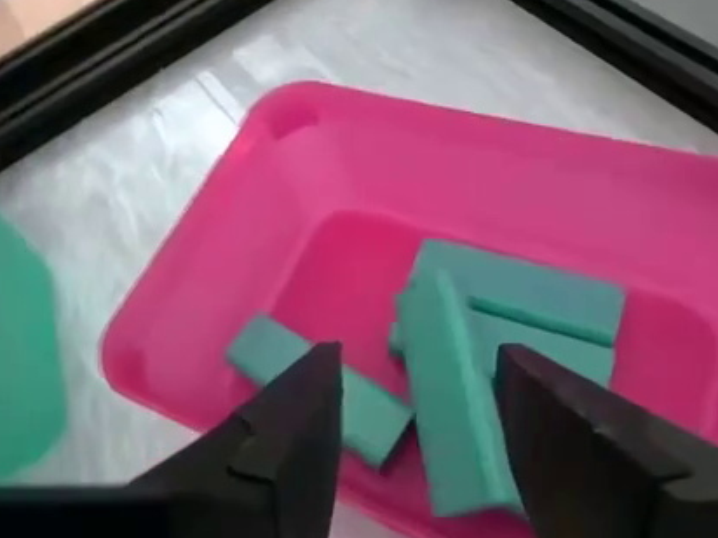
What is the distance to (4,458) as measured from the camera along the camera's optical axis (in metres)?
0.24

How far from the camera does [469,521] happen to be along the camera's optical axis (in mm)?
188

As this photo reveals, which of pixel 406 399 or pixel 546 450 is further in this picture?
pixel 406 399

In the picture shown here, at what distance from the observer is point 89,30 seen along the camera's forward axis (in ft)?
1.25

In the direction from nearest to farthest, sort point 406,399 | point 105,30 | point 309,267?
point 406,399, point 309,267, point 105,30

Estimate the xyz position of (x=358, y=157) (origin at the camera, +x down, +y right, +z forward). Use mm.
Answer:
(-48, 0, 244)

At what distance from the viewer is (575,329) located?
19.7 cm

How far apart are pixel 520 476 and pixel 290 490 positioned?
4.6 cm

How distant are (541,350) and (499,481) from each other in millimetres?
49

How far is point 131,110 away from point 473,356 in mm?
263

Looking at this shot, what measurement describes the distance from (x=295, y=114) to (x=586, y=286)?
13.2cm

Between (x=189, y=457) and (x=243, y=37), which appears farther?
(x=243, y=37)

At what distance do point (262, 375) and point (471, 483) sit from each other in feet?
0.28

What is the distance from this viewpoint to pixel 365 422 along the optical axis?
196 millimetres

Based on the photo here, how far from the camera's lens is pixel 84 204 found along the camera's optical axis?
1.022ft

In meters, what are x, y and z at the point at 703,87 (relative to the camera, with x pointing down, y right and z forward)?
(-0.080, 0.152, 0.247)

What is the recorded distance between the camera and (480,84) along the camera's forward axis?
0.29m

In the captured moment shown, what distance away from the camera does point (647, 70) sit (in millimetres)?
266

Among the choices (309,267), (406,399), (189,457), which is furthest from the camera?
(309,267)

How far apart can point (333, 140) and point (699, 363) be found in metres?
0.16

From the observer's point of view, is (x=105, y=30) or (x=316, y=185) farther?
(x=105, y=30)

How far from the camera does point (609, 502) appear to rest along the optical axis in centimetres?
6.6

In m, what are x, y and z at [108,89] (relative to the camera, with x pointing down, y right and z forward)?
(-0.112, -0.156, 0.352)
